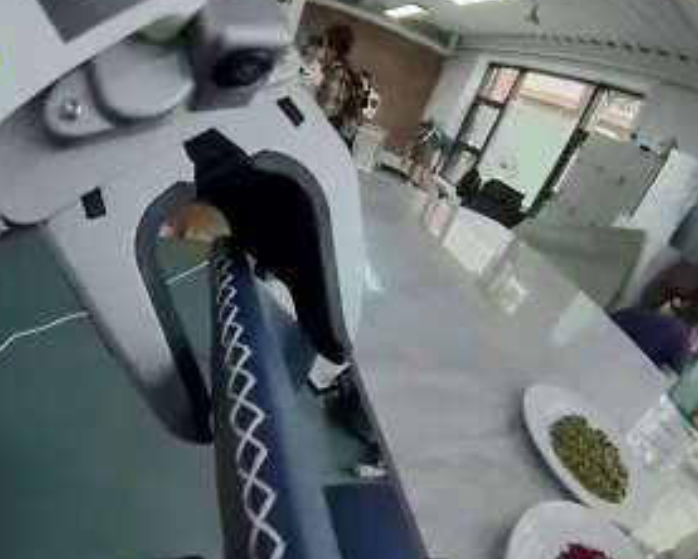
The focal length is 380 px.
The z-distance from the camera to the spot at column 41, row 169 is 0.08 m.
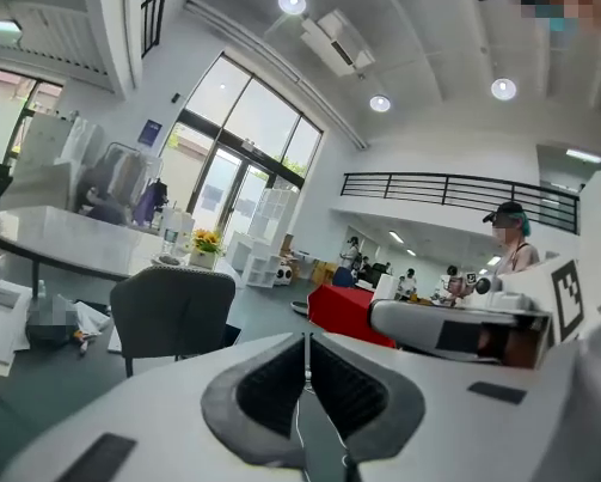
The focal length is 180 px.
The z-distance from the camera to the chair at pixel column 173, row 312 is 0.49 m.
